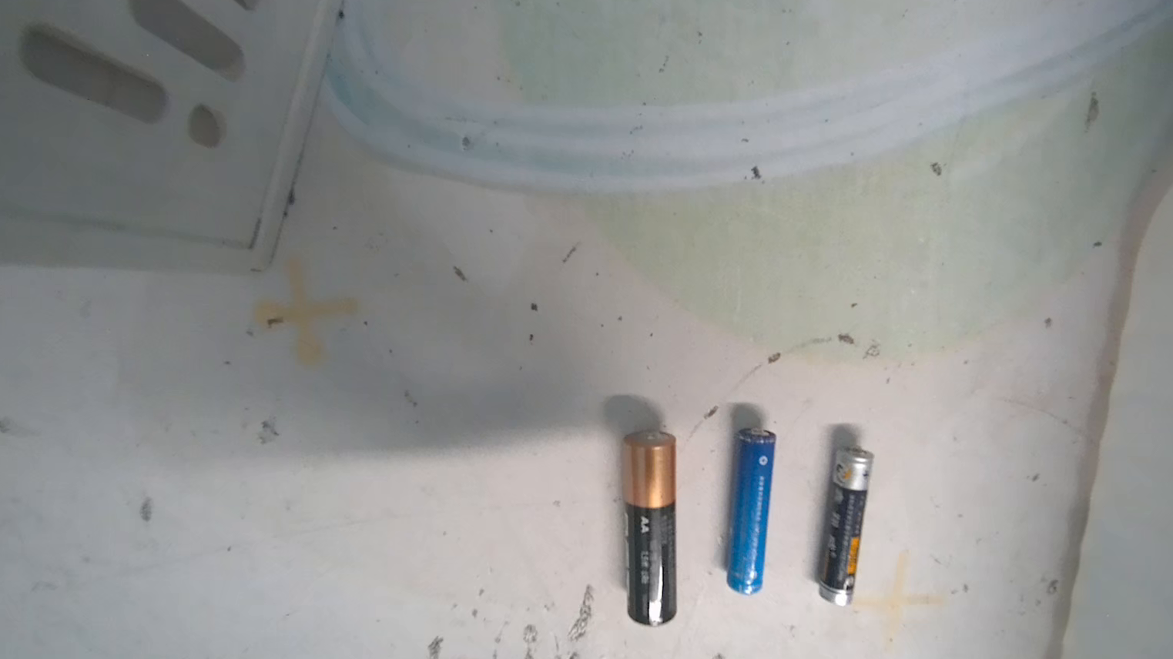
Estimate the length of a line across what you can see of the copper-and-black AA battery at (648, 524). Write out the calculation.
True size ≈ 5.0 cm
Edge pixels: (648, 430), (650, 625)
Size in pixels = √((650 - 648)² + (625 - 430)²) = 195 px
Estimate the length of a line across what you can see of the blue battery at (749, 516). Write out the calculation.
True size ≈ 4.5 cm
Edge pixels: (743, 594), (756, 429)
Size in pixels = √((756 - 743)² + (594 - 429)²) = 166 px
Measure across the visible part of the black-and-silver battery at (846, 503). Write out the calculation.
True size ≈ 4.3 cm
Edge pixels: (832, 602), (855, 447)
Size in pixels = √((855 - 832)² + (602 - 447)²) = 157 px
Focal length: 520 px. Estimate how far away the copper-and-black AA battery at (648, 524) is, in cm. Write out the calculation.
Depth = focal length · true size / size in pixels = 520 · 5.0 / 195 = 13.3 cm
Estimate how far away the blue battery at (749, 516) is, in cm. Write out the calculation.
Depth = focal length · true size / size in pixels = 520 · 4.5 / 166 = 14.1 cm
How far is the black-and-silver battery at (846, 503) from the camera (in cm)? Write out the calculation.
Depth = focal length · true size / size in pixels = 520 · 4.3 / 157 = 14.2 cm
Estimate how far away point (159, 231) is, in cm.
9.1
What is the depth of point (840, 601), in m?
0.150
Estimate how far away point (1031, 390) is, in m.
0.154
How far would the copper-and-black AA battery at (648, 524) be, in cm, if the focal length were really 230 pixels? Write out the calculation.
Depth = focal length · true size / size in pixels = 230 · 5.0 / 195 = 5.9 cm
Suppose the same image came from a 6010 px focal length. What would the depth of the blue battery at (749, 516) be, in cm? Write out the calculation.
Depth = focal length · true size / size in pixels = 6010 · 4.5 / 166 = 162.9 cm
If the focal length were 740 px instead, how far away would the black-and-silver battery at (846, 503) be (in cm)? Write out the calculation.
Depth = focal length · true size / size in pixels = 740 · 4.3 / 157 = 20.3 cm
